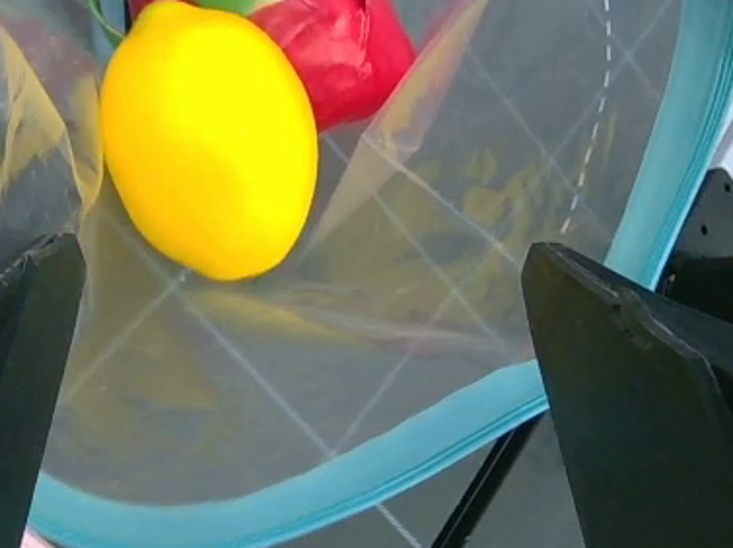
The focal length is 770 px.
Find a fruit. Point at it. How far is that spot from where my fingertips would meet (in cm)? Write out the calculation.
Where the fingertips would meet: pixel (301, 255), depth: about 14.9 cm
Fruit: pixel (207, 113), depth: about 24.0 cm
Ahead = object depth - fingertip depth = 24.0 - 14.9 = 9.1 cm
Right of the fingertips: about -3.2 cm
Down from the fingertips: about -3.3 cm
Straight-line distance = sqrt(ahead^2 + right^2 + down^2) = sqrt(9.1^2 + (-3.2)^2 + (-3.3)^2) = 10.2 cm
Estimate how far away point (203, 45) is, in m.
0.242
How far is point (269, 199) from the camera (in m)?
0.245
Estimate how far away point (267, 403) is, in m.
0.328
